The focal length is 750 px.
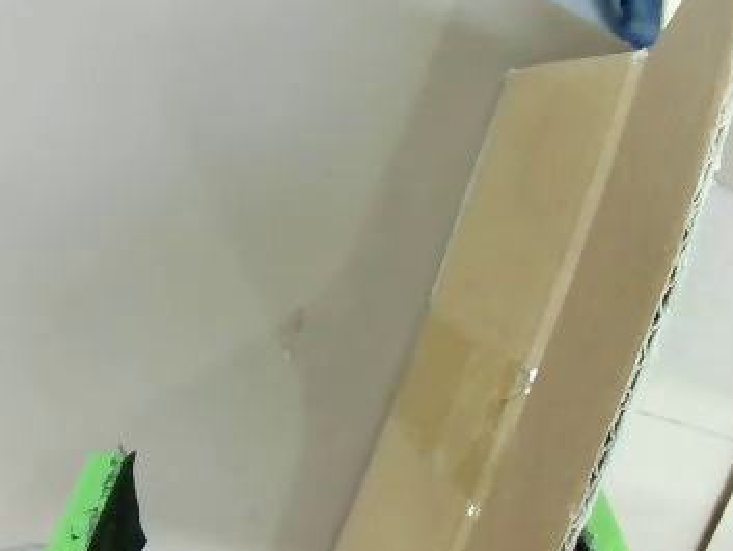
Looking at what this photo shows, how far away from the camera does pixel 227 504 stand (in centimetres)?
31.9

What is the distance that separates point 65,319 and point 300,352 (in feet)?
0.32

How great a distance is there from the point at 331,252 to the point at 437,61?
9.3cm

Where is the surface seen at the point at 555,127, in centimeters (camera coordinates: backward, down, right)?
(-26.5, -5.3, 6.9)

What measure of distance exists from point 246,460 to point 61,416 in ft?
0.27

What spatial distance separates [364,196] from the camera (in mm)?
312

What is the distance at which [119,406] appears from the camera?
299 mm

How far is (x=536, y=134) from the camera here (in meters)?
0.28

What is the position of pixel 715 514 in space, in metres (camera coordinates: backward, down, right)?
(-0.398, 0.138, 0.208)

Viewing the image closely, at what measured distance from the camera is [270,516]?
0.33 meters

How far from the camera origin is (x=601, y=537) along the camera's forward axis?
0.12 m

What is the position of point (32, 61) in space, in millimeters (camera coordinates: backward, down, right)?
(-266, -85, -129)

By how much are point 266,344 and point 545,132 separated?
0.14 meters

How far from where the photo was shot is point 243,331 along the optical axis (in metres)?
0.31

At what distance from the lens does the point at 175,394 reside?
0.30m

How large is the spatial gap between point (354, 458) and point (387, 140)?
0.460 feet

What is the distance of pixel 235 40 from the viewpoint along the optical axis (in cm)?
28.7

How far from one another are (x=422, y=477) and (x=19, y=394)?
6.58 inches
